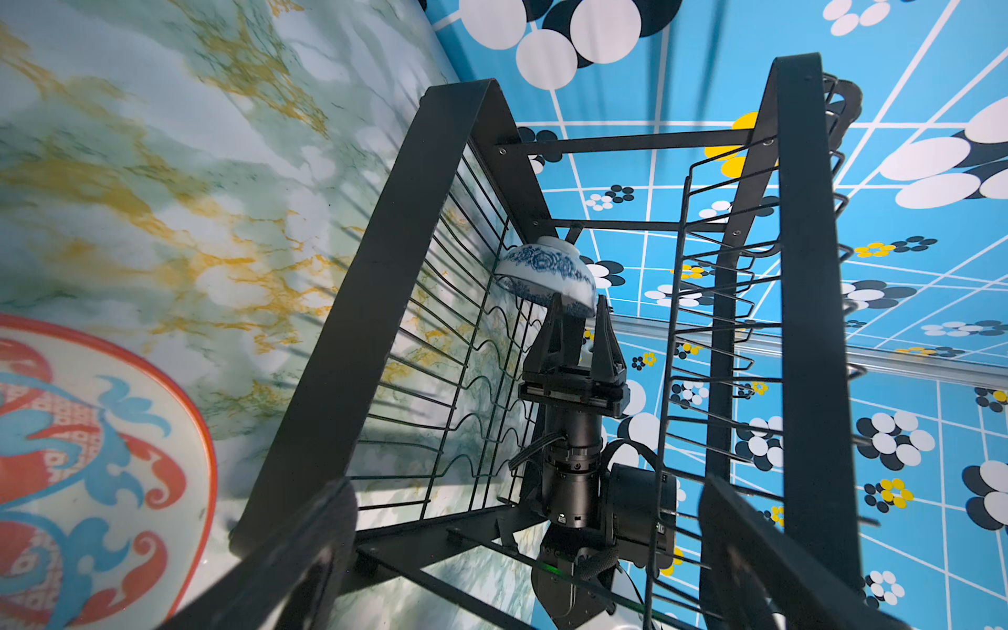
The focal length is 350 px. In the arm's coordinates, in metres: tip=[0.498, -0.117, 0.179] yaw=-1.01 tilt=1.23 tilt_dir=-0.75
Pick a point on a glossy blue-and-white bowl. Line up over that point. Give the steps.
Glossy blue-and-white bowl: at (546, 270)
Spot straight below the gripper: (166, 395)
Offset right in the picture ≈ 0.255 m
Offset up in the picture ≈ 0.018 m
Picture right, in the arm's axes = (cos(yaw), sin(yaw)) = (cos(-1.01), sin(-1.01)) = (0.532, -0.847)
Picture up, in the arm's axes = (-sin(yaw), cos(yaw)) = (0.847, 0.532)
Move = offset right * picture right + offset up * picture up = 0.255 * (0.532, -0.847) + 0.018 * (0.847, 0.532) = (0.151, -0.206) m
Goal = tip + move = (0.498, -0.117) + (0.151, -0.206) = (0.649, -0.323) m
Length of the move = sqrt(0.151^2 + (-0.206)^2) = 0.255 m
Lined up before the move (within 0.02 m)? 0.255 >= 0.02, so no
